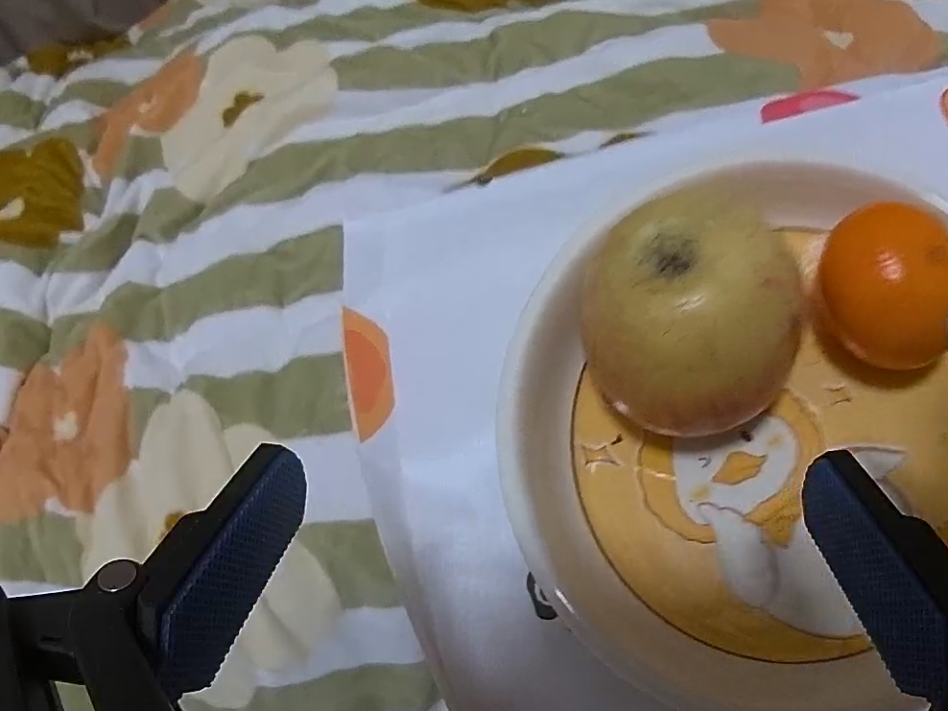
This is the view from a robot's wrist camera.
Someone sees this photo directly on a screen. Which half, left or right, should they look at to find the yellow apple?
right
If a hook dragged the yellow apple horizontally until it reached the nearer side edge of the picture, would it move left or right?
right
